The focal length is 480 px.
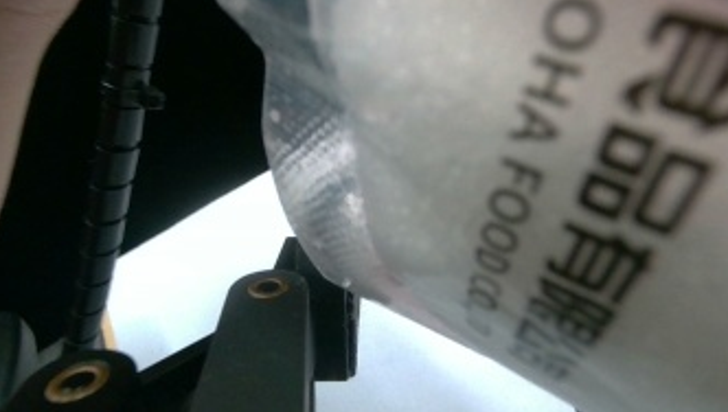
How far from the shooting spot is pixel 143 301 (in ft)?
1.15

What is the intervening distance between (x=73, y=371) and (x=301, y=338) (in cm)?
3.6

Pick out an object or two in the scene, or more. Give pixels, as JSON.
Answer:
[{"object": "bag", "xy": [599, 132]}]

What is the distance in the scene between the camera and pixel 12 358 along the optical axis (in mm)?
232

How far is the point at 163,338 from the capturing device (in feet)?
1.05

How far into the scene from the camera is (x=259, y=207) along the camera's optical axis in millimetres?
385

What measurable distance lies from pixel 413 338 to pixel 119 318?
217 mm

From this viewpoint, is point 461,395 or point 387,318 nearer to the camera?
point 461,395

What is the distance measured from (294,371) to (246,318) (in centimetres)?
1.5

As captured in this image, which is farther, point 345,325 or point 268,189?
point 268,189

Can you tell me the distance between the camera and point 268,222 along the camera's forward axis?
1.210 feet

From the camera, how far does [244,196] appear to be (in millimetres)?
402

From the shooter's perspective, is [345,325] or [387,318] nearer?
[345,325]

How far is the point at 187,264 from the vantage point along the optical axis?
0.36 meters

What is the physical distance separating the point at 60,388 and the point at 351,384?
19.3 centimetres

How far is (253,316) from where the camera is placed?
3.36 inches

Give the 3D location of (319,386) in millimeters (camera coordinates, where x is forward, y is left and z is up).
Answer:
(258, 23, -96)

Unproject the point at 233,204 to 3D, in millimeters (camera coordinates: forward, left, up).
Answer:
(397, 106, 1)
